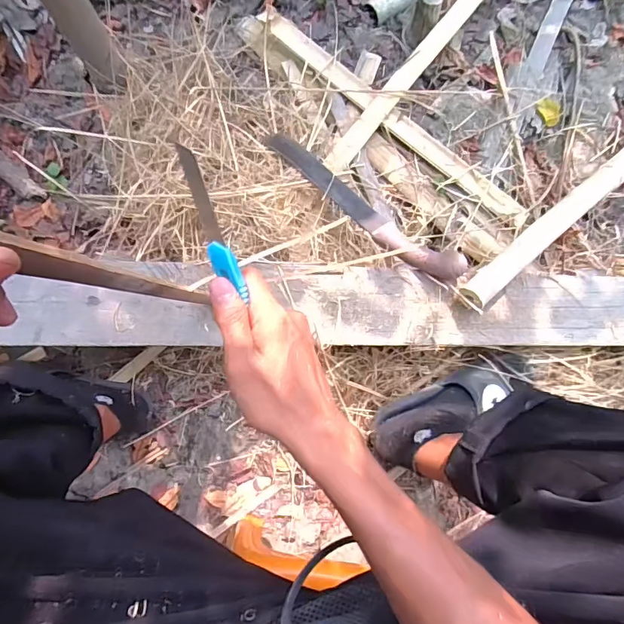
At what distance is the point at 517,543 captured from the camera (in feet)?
1.21

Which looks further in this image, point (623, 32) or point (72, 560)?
point (623, 32)

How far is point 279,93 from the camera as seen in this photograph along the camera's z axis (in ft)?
2.51

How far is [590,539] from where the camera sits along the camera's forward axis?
336 millimetres

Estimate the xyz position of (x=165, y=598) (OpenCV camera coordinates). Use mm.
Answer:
(-109, 213, 325)

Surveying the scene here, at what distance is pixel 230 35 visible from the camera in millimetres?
800

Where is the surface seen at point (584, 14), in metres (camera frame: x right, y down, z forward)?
(0.523, -0.570, 0.840)

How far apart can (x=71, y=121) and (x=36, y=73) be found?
111 mm

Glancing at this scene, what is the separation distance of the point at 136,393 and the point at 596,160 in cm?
88.1

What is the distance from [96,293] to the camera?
564 millimetres

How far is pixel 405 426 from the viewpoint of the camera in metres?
0.60

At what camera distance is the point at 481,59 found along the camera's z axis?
2.686 feet

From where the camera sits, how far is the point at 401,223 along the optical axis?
0.74 metres

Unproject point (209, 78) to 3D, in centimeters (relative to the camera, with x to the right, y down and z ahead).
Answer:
(-16.5, -37.9, 70.9)

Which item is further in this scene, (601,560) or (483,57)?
(483,57)

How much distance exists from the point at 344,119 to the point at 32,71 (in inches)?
22.11

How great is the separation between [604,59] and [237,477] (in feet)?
3.32

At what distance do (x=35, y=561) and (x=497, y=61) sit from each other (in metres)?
0.95

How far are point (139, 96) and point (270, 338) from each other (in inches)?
23.81

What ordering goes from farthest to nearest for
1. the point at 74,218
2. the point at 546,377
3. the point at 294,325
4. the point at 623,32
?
the point at 623,32 > the point at 74,218 > the point at 546,377 > the point at 294,325

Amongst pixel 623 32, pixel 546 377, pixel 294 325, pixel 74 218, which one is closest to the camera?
pixel 294 325

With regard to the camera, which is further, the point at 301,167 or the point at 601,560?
the point at 301,167

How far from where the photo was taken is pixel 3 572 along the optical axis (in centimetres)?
26.5
